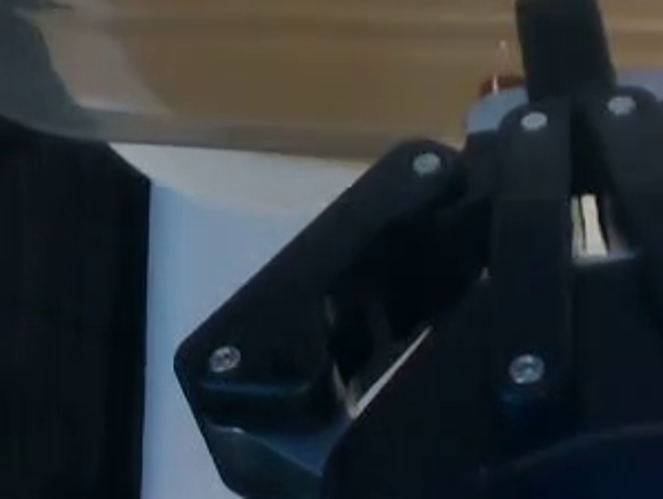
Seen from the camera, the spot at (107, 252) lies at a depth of 1.53 metres.
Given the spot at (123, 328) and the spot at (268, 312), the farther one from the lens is the spot at (123, 328).
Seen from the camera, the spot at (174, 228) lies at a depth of 0.59 metres.
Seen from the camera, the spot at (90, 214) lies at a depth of 1.51 metres.
